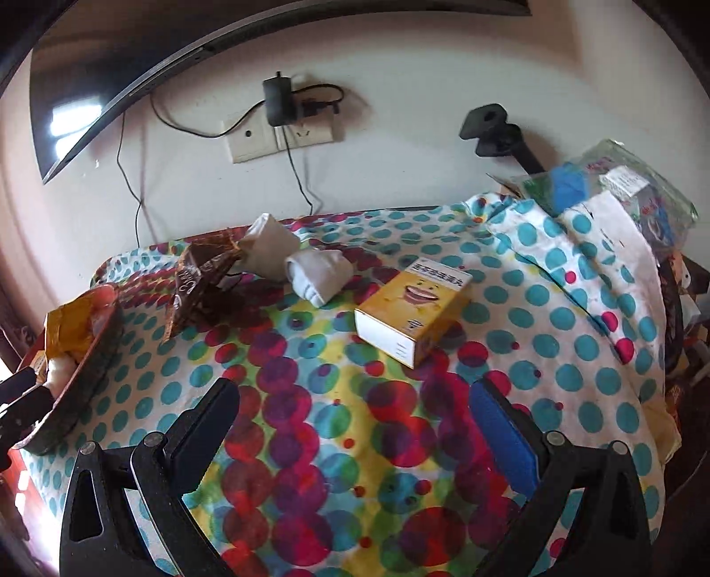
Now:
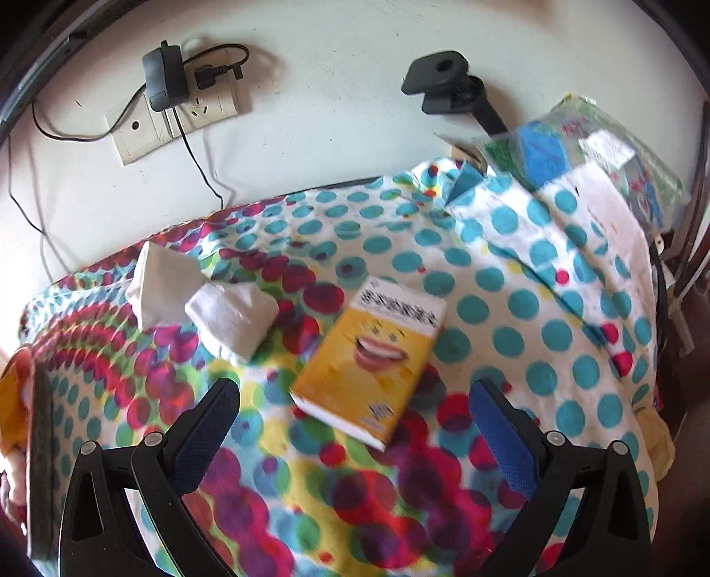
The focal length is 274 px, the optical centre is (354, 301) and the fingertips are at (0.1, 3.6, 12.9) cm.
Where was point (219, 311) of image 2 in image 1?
[314, 261]
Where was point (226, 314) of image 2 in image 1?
[319, 264]
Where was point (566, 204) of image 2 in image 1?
[581, 227]
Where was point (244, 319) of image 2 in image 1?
[331, 270]
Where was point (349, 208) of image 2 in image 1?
[413, 225]
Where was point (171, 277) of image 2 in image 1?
[276, 241]
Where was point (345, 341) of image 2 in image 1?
[398, 287]
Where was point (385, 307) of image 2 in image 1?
[428, 273]
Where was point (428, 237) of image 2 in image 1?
[470, 247]
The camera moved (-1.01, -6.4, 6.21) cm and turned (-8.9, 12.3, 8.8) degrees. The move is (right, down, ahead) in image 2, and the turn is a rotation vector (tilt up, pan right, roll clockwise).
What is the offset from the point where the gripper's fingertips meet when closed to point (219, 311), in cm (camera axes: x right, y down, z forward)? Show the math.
Match in image 1: (314, 261)
Lens distortion: small
Corrected for the turn = (314, 261) rotated by (8.9, -12.3, -8.8) degrees = (239, 224)
Disparity in y = 224 - 311 = -87 px
Pixels from centre = 224 - 301 = -77 px
Depth = (focal length · move down - pixels from centre · move ahead) / disparity = (274 · (-6.4) - (-77) · 6.21) / (-87) = (-1753.6 - (-478.17)) / (-87) = -1275.43 / (-87) = 14.7 cm
Right of the camera ≈ -7.9 cm
Down from the camera ≈ 0.6 cm
From the fingertips = (right, down, depth) - fingertips = (-7.9, 0.6, 14.7) - (0.1, 3.6, 12.9) = (-8.0, -3.0, 1.8) cm
Would the fingertips close on that exact spot? no
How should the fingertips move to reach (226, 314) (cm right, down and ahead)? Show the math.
Match in image 1: (319, 264)
Lens distortion: small
Corrected for the turn = (319, 264) rotated by (8.9, -12.3, -8.8) degrees = (245, 227)
Disparity in y = 227 - 314 = -87 px
Pixels from centre = 227 - 301 = -74 px
Depth = (focal length · move down - pixels from centre · move ahead) / disparity = (274 · (-6.4) - (-74) · 6.21) / (-87) = (-1753.6 - (-459.54)) / (-87) = -1294.06 / (-87) = 14.9 cm
Right of the camera ≈ -7.5 cm
Down from the camera ≈ 0.8 cm
From the fingertips = (right, down, depth) - fingertips = (-7.5, 0.8, 14.9) - (0.1, 3.6, 12.9) = (-7.6, -2.8, 2.0) cm
Would the fingertips close on that exact spot? no
